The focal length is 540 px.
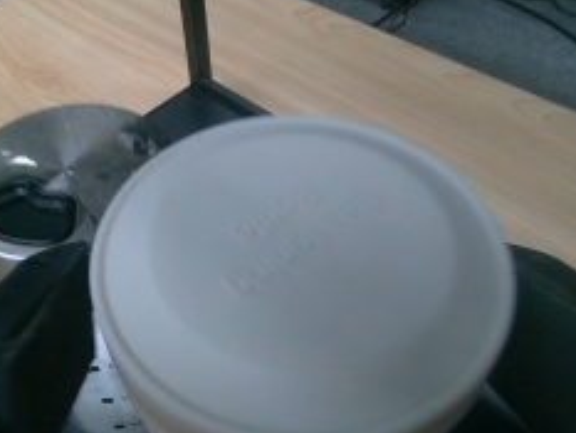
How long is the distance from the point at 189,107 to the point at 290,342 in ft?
0.89

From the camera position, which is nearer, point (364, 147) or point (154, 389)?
point (154, 389)

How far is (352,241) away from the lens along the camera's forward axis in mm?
74

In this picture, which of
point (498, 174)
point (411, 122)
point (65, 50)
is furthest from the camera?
point (65, 50)

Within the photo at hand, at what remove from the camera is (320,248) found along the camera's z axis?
0.239 feet

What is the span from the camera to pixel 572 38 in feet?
5.65

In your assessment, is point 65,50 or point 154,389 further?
point 65,50

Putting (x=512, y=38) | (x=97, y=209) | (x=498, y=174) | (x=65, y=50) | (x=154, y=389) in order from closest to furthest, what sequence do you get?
(x=154, y=389)
(x=97, y=209)
(x=498, y=174)
(x=65, y=50)
(x=512, y=38)

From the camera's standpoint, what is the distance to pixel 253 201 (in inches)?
3.06

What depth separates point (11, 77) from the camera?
13.52 inches

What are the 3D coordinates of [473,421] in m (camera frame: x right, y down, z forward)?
(0.067, 0.075, 0.200)

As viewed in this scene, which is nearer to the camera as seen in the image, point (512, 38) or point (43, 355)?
point (43, 355)

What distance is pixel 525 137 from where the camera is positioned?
321 millimetres

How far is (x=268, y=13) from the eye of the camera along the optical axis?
0.40 m

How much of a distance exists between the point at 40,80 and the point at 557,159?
1.037 ft

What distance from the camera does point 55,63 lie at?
35.6 centimetres

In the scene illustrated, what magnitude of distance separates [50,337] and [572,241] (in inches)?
10.36

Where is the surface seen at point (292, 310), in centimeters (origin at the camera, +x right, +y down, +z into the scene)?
(0.0, 1.2, 6.6)

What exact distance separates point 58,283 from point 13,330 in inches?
0.47

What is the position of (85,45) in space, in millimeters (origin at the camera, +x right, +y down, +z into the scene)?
(-143, -121, 370)

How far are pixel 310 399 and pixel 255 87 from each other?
0.987 ft

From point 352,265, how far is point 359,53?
32.3 cm

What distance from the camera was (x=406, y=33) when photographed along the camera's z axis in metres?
1.73
